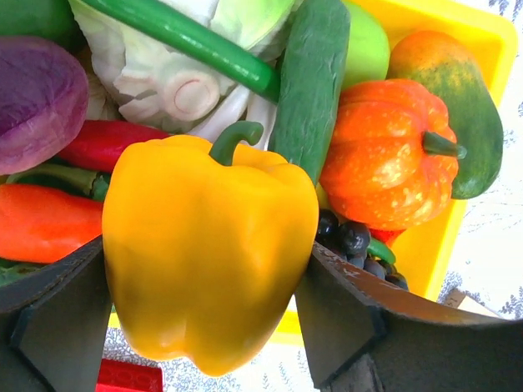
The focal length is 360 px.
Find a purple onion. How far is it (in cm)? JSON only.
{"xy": [7, 98], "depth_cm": 14.7}
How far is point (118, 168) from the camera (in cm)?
11.3
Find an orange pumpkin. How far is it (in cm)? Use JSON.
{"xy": [390, 167], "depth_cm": 16.3}
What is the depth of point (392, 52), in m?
0.246
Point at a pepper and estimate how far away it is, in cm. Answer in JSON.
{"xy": [208, 237], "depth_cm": 10.5}
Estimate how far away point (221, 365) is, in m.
0.120
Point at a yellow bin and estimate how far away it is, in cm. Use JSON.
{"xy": [409, 12], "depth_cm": 22.5}
